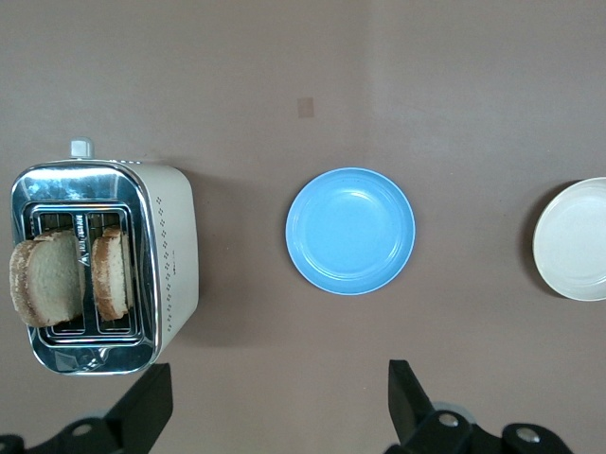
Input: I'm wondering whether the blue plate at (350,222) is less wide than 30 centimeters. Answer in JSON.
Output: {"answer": true}
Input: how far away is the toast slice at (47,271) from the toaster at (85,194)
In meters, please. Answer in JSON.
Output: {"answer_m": 0.091}
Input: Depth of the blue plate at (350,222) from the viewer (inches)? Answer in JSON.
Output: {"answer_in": 22.7}
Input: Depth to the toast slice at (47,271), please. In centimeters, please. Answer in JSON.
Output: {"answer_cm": 38.7}
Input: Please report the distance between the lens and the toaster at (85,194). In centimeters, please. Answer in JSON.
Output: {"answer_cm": 39.2}
